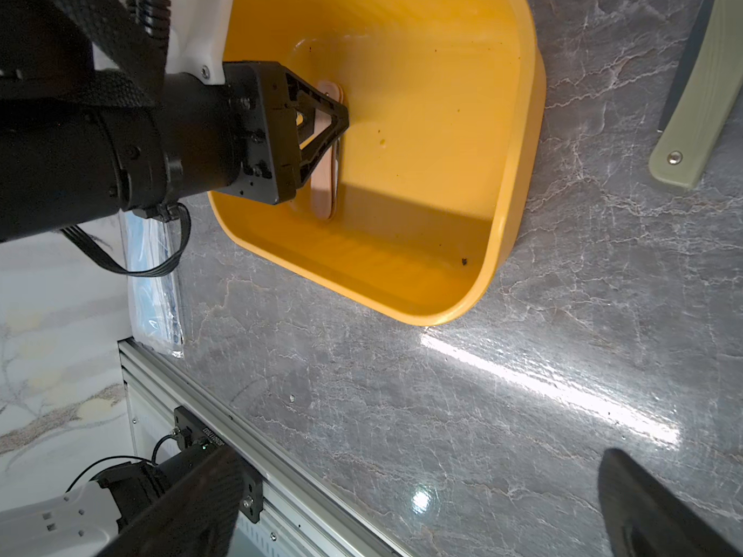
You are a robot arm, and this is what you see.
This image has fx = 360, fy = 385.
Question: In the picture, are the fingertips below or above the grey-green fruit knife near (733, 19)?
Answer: below

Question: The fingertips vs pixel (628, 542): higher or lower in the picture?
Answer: higher

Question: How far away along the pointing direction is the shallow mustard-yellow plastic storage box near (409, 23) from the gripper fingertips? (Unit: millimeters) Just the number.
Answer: 200

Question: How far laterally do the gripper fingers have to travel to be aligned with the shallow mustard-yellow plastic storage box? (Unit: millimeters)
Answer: left: 6

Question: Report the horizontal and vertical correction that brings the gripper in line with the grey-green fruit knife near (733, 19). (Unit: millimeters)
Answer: right: 131, up: 105

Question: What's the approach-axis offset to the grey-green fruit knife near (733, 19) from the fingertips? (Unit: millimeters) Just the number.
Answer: 117

